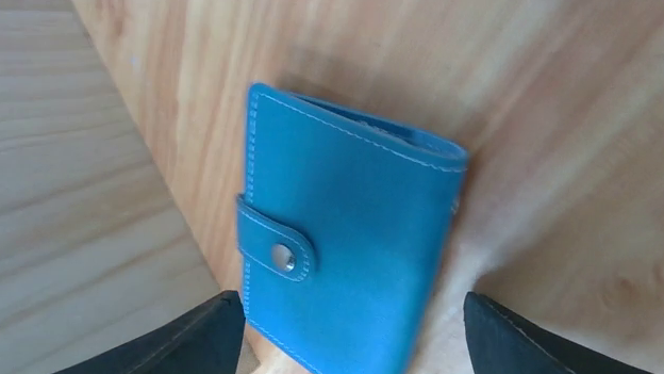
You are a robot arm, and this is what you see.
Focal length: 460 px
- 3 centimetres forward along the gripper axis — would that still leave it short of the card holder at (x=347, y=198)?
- No
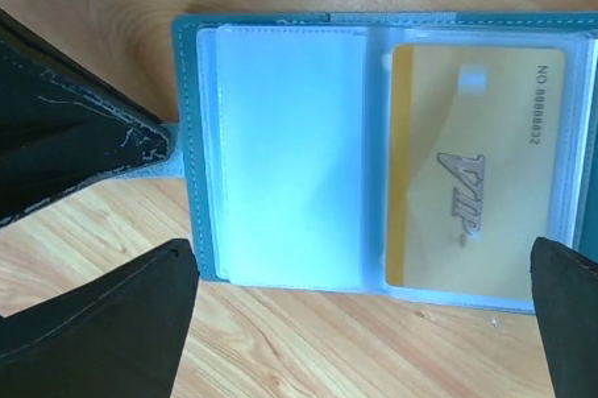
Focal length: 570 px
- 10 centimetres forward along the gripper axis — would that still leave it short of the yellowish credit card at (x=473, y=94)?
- No
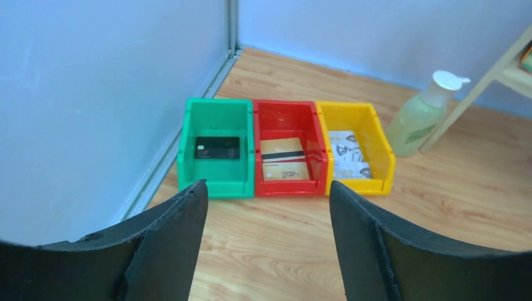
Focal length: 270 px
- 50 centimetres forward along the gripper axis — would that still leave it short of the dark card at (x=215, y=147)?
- No
